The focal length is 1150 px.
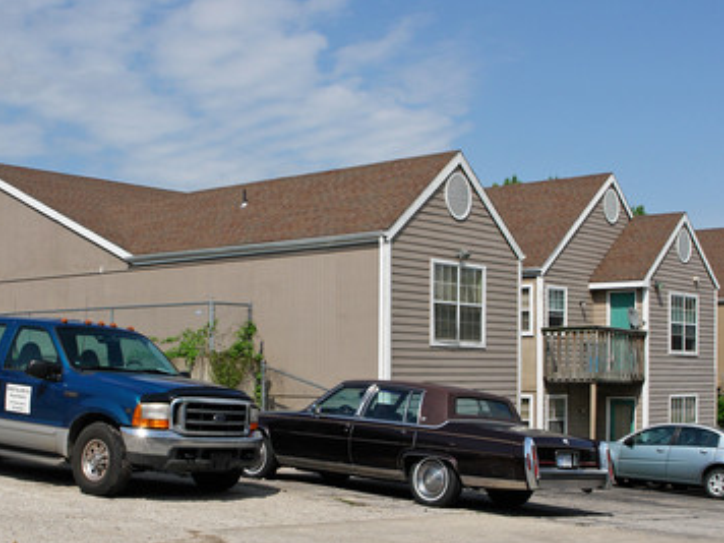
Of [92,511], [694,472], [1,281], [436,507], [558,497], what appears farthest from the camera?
[1,281]

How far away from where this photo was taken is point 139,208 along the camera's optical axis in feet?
96.8

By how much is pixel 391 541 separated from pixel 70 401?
167 inches

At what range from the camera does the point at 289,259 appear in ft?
77.0

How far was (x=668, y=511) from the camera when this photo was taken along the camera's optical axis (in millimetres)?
17782

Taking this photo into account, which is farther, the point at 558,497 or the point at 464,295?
the point at 464,295

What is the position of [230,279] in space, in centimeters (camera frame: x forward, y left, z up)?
(2448, 278, -17)

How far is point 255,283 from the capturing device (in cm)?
2398

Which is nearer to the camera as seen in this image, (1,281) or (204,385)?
(204,385)

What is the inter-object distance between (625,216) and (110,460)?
24.9 meters

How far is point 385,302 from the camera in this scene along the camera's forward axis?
865 inches

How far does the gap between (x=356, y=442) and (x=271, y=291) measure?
8.41 metres

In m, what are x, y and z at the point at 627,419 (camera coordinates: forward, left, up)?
(32.74, -7.55, -4.23)

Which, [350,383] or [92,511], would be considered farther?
[350,383]

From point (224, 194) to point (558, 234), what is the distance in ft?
31.4

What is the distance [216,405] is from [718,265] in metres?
32.6

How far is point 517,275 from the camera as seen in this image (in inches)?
1032

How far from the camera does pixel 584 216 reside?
32558 mm

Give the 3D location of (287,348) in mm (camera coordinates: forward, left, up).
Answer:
(23261, 1499, -1562)

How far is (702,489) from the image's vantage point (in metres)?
22.6

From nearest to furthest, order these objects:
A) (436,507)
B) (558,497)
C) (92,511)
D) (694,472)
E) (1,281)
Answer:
1. (92,511)
2. (436,507)
3. (558,497)
4. (694,472)
5. (1,281)

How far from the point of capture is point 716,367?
38217 mm

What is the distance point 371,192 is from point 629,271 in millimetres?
11170
